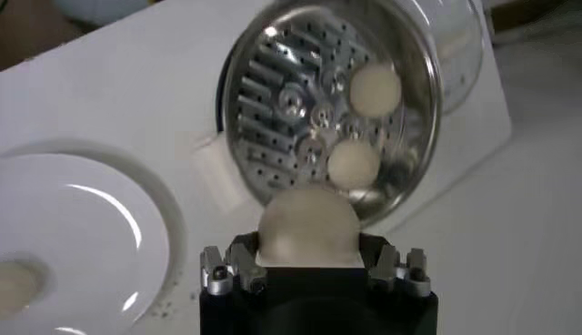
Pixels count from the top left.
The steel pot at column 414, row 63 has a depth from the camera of 41.9 cm.
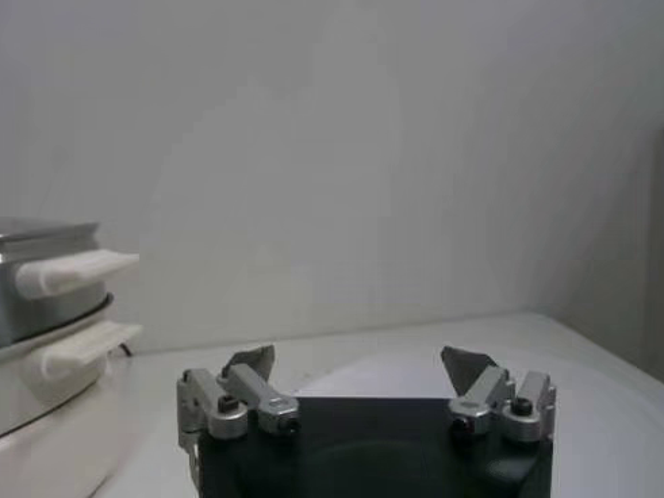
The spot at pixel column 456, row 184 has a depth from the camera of 68.4 cm.
